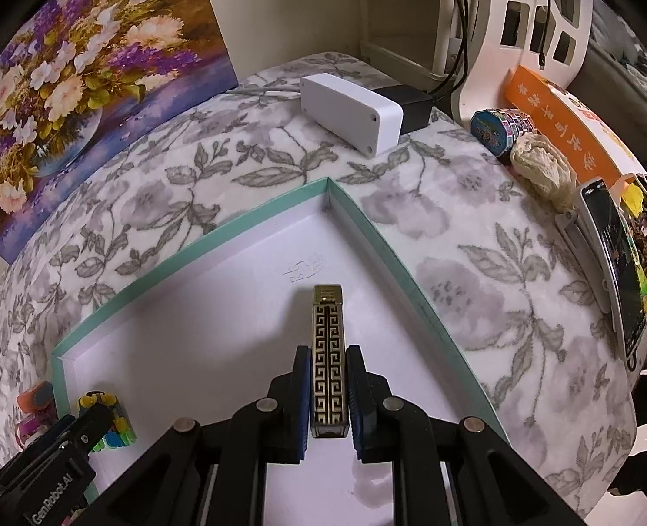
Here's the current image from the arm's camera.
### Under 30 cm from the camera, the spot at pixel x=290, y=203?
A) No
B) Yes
B

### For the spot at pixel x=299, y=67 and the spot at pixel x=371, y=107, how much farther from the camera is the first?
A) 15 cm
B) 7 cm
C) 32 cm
A

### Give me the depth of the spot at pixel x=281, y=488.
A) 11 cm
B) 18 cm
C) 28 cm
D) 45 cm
A

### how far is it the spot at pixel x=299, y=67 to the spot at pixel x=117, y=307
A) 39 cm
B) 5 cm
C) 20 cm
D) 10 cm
A

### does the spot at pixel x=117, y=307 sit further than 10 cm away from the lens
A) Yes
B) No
A

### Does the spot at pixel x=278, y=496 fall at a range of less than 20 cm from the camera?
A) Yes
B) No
A

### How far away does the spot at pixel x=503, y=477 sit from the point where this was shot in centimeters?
4 cm

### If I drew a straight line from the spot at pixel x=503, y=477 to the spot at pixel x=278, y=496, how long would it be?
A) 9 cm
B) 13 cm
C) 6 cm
B

